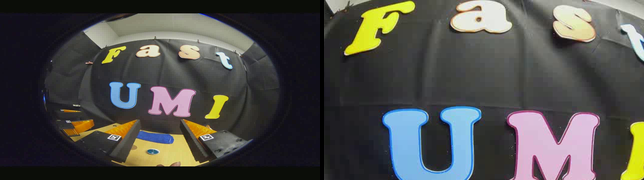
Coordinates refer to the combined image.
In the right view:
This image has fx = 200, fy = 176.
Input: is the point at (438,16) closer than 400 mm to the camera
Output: No.
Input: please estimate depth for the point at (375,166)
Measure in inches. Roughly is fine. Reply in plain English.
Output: The point at (375,166) has a depth from the camera of 22 in.
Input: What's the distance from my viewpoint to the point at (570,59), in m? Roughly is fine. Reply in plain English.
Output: The estimated depth of the point at (570,59) from the camera is 0.71 m.
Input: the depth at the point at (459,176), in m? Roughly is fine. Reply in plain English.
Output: In camera coordinates, the point at (459,176) has a depth of 0.56 m.
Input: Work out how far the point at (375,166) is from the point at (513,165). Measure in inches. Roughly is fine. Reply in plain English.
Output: Measured point to point, the point at (375,166) and the point at (513,165) are 19 in apart.
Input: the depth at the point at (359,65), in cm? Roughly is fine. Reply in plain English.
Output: The distance from the camera to the point at (359,65) is 67 cm.
